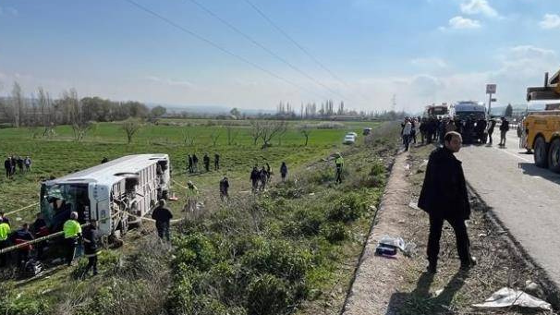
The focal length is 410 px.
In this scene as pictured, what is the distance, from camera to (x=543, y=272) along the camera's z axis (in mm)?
5293

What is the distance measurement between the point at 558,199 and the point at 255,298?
7809 millimetres

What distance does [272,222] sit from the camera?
8736 mm

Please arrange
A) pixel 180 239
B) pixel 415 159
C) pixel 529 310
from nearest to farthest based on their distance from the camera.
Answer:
pixel 529 310
pixel 180 239
pixel 415 159

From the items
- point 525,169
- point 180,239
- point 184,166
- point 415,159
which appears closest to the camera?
point 180,239

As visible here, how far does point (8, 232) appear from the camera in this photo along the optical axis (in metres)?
11.3

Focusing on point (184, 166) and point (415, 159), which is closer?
point (415, 159)

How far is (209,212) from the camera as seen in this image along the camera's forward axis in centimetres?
1206

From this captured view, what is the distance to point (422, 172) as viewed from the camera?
1342 centimetres

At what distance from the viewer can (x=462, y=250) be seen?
562 centimetres

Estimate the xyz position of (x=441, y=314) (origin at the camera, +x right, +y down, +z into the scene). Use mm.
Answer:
(1662, 1644, 4488)

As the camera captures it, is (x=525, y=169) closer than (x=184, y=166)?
Yes

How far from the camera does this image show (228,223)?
9475 mm

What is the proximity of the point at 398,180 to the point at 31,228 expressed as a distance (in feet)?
39.0

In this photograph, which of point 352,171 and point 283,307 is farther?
point 352,171

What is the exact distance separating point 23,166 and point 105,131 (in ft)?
162

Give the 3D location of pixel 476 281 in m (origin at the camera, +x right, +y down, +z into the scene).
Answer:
(2.38, 1.52, 5.31)

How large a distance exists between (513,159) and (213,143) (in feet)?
142

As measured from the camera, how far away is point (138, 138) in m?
63.4

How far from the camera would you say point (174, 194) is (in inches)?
916

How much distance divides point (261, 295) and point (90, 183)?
924 cm

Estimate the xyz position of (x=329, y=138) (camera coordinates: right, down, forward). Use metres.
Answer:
(7.89, -3.16, 69.50)

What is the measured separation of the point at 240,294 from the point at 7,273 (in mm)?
8774
